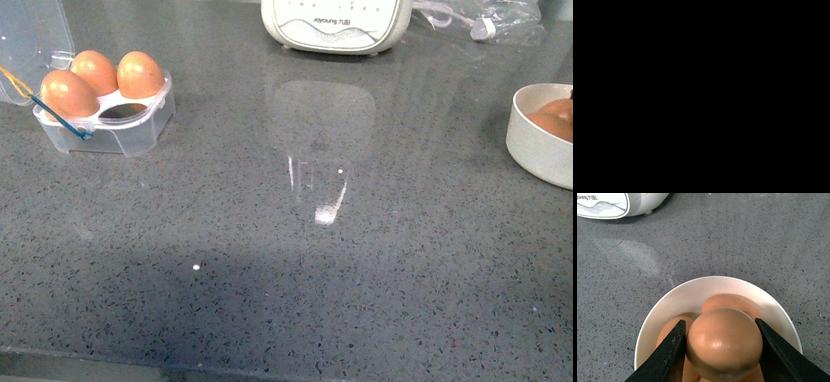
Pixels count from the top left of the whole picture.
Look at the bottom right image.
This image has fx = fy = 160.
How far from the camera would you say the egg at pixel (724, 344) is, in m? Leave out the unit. 0.075
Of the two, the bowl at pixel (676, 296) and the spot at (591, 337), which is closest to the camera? bowl at pixel (676, 296)
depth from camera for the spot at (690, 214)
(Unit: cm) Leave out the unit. 27.1
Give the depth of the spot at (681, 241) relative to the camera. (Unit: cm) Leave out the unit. 23.7
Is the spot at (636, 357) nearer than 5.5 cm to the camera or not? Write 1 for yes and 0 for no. 0
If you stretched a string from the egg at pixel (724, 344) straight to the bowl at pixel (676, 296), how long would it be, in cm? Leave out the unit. 7.4
